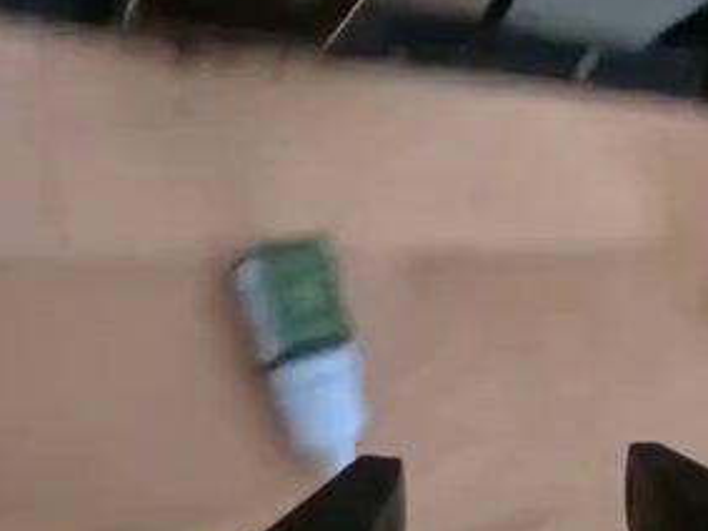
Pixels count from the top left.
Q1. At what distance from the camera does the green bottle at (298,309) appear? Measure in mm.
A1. Approx. 158 mm

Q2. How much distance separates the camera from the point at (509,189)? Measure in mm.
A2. Approx. 210 mm

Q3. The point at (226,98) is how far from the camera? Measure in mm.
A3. Approx. 179 mm

